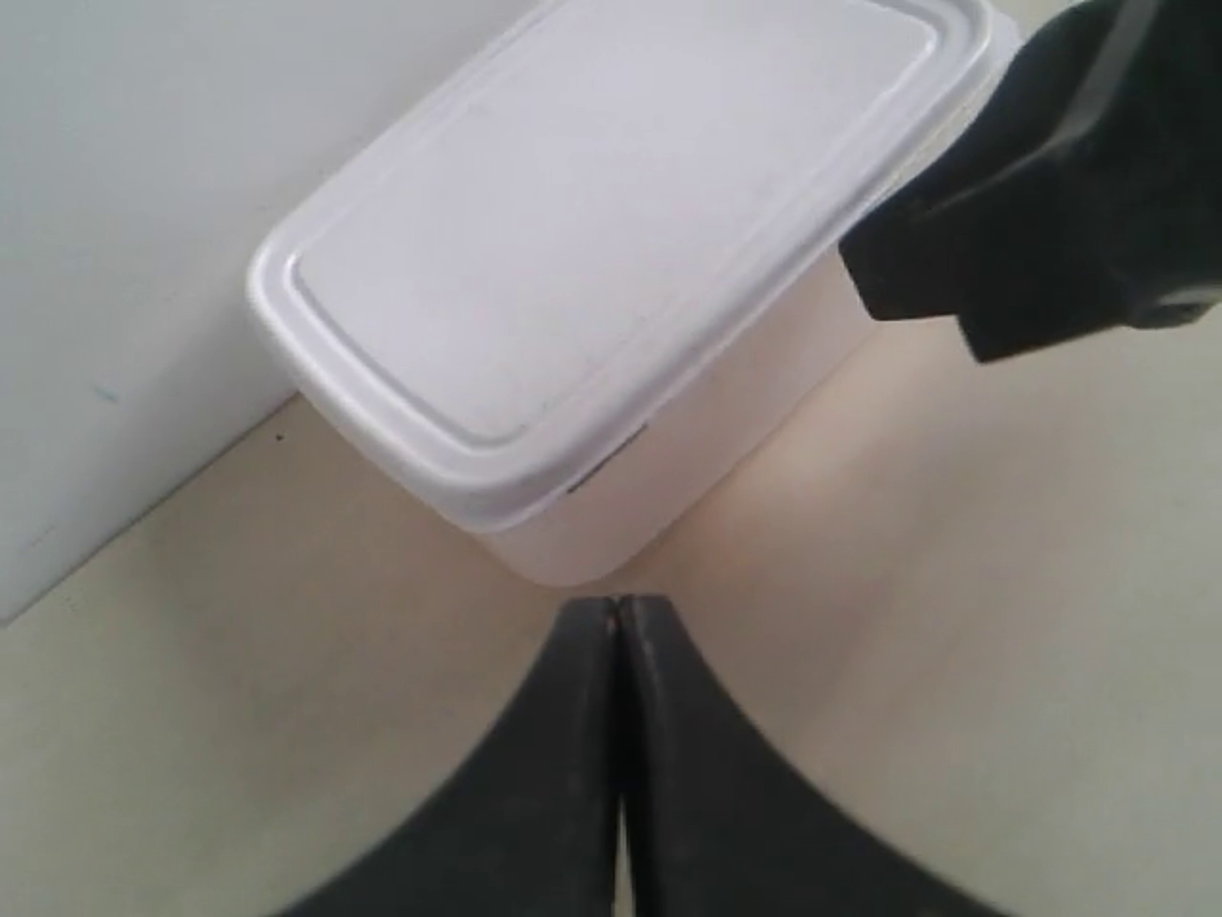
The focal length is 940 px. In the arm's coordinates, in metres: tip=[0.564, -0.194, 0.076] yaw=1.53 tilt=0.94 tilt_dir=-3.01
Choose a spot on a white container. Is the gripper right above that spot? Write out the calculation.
White container: at (611, 211)
Where the gripper would land: (727, 812)
Offset right in the image: about -0.012 m
Offset up in the image: about 0.127 m
Image right, in the arm's axes = (cos(yaw), sin(yaw)) = (cos(1.53), sin(1.53)) = (0.041, 0.999)
Image up, in the arm's axes = (-sin(yaw), cos(yaw)) = (-0.999, 0.041)
Move = offset right * image right + offset up * image up = -0.012 * (0.041, 0.999) + 0.127 * (-0.999, 0.041) = (-0.127, -0.007) m
New position = tip + move = (0.564, -0.194) + (-0.127, -0.007) = (0.437, -0.201) m
Length of the move = sqrt((-0.127)^2 + (-0.007)^2) = 0.127 m
Lined up (within 0.02 m)? 0.127 >= 0.02, so no
